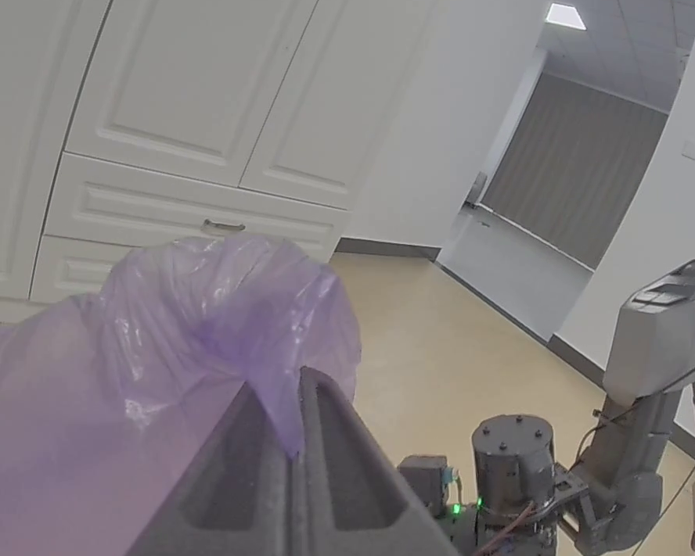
camera to the point at (135, 49) distance pls
Give it in metres. A rough figure will do. Number only.
0.6
Can you estimate how far the point at (621, 64) is from the point at (135, 49) (metres)? A rough figure will do. Number only.
5.7
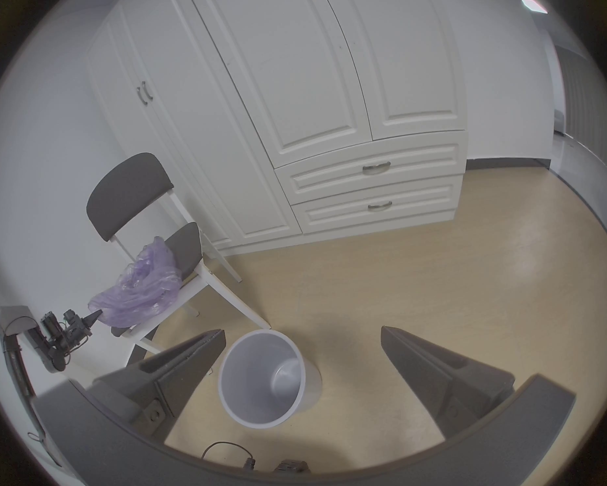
camera to the point at (408, 196) distance pls
Give it in metres. A rough figure will do. Number only.
0.7
Can you estimate how far the point at (408, 196) is from the point at (321, 361) (metres)? A rough figure will do. Number only.
0.7
